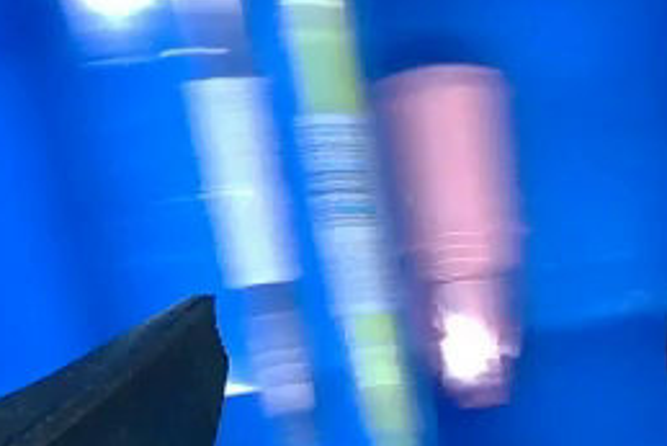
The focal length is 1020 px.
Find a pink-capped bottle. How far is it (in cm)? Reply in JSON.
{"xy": [444, 109], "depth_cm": 22.8}
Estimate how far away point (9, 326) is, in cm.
20.1
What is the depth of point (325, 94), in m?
0.230
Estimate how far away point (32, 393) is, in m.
0.104
